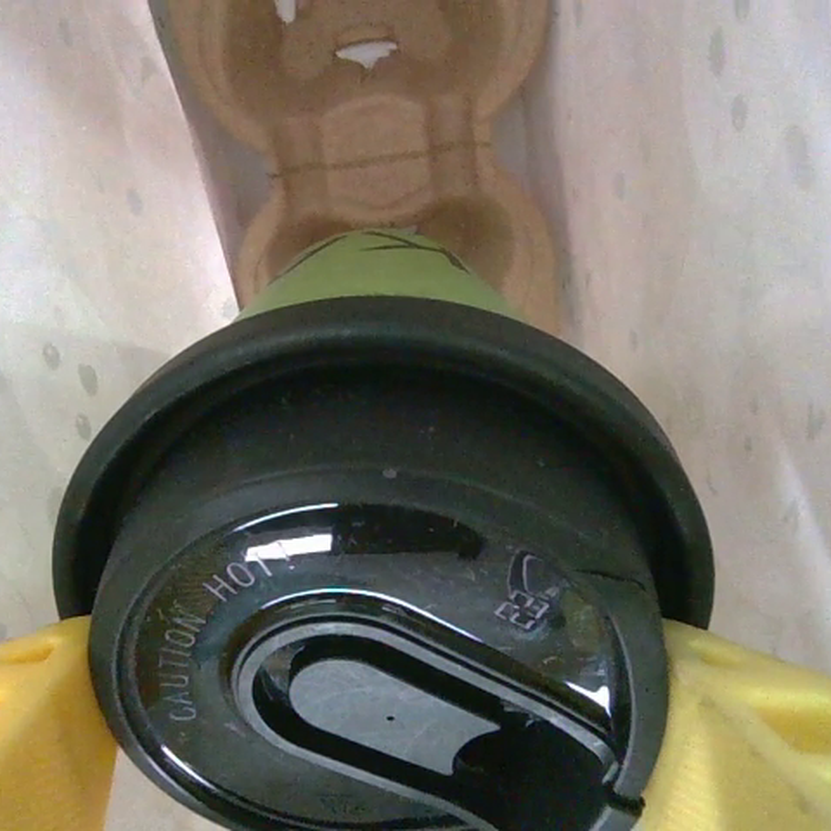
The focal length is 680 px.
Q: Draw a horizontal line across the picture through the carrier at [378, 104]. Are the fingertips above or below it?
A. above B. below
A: B. below
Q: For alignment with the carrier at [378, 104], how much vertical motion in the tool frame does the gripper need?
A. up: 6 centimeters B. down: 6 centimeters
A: A. up: 6 centimeters
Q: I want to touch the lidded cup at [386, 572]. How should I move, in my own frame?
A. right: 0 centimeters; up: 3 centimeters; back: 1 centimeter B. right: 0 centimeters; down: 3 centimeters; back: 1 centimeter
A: A. right: 0 centimeters; up: 3 centimeters; back: 1 centimeter
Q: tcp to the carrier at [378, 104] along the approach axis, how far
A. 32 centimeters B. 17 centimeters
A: B. 17 centimeters
